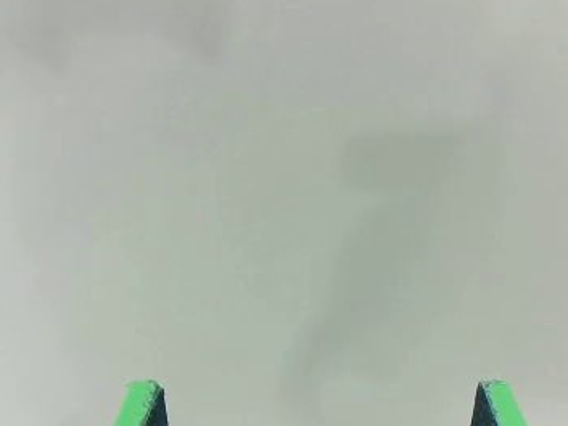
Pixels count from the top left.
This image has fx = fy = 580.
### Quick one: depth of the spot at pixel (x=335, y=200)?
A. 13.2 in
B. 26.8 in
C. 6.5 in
A

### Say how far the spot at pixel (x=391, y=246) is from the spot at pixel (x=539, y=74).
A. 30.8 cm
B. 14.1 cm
B

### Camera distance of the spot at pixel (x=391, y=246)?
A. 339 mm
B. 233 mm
A

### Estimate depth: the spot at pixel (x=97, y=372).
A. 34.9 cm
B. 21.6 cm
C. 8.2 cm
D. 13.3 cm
A

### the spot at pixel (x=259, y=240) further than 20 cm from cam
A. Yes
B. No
A

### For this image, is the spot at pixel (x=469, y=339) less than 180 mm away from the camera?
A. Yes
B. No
B

